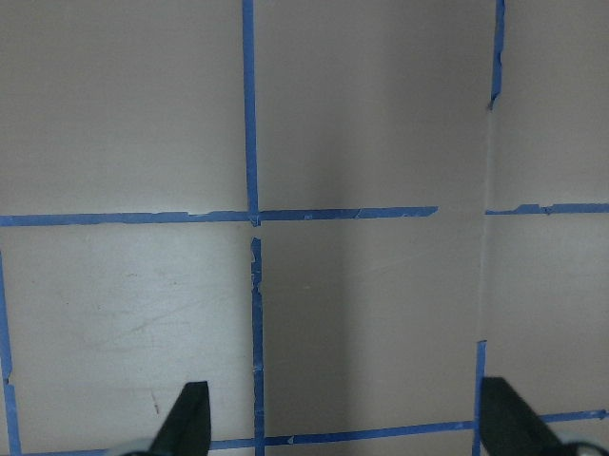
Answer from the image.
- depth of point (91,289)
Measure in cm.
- roughly 42.1 cm
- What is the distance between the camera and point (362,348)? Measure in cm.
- roughly 46.3 cm
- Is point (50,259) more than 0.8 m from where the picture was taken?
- no
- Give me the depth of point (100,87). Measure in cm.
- roughly 39.6 cm
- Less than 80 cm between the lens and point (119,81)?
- yes
